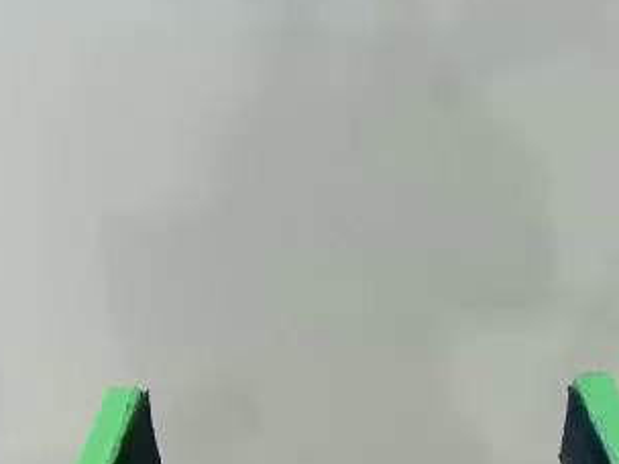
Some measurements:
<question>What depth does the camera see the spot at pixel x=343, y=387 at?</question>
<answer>approx. 25.5 centimetres</answer>
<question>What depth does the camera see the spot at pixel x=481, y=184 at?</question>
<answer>approx. 25.1 centimetres</answer>
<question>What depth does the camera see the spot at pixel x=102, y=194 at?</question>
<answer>approx. 27.6 centimetres</answer>
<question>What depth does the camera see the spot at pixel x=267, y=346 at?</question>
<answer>approx. 26.0 centimetres</answer>
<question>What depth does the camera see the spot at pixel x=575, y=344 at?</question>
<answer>approx. 24.1 centimetres</answer>
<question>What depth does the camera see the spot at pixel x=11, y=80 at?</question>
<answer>approx. 28.7 centimetres</answer>
